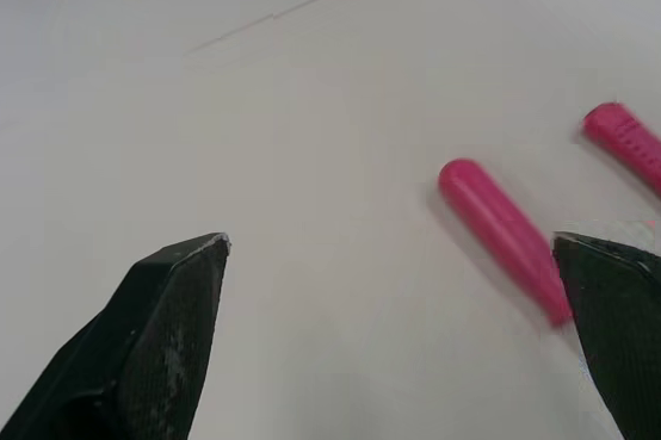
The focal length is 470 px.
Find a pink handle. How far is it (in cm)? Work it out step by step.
Location: (477, 200)
Endpoints: (493, 254), (530, 222)
Size in the image = √((530 - 493)² + (254 - 222)²) = 49 px
Physical size ≈ 2.1 cm
Distance = focal length · physical size / size in the image = 470 · 2.1 / 49 = 20.1 cm
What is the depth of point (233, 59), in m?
0.293
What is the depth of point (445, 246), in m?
0.215
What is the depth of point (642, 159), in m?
0.217
